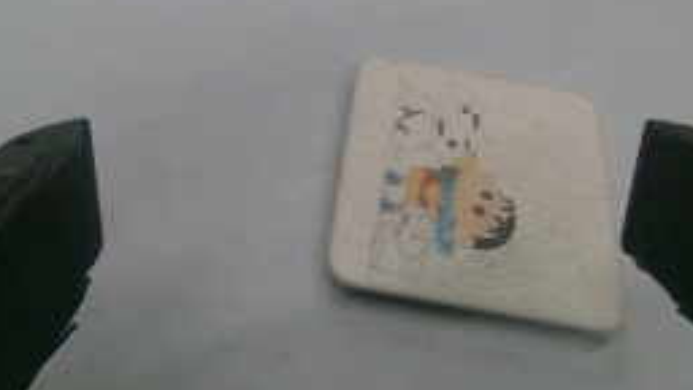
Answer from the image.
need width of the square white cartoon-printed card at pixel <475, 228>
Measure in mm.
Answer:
Edge to edge, the square white cartoon-printed card at pixel <475, 228> spans 58 mm.
